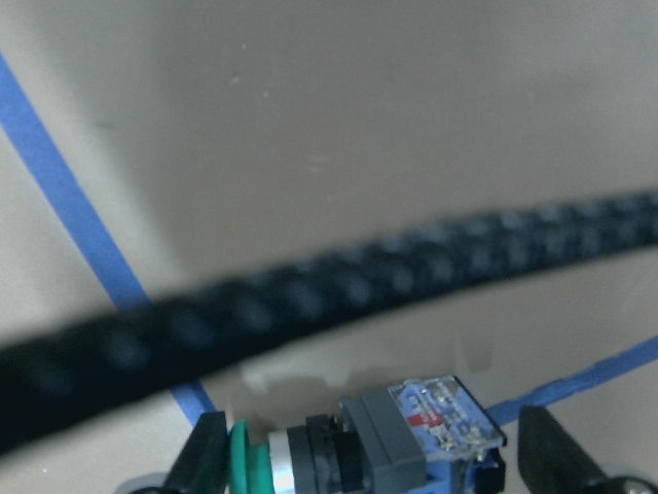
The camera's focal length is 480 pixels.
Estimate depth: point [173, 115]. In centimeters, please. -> 13.0
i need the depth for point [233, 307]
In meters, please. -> 0.150
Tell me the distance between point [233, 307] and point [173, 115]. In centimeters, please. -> 6.0
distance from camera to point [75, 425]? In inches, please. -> 6.1
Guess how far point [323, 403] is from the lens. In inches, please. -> 6.5
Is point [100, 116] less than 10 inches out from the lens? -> Yes.
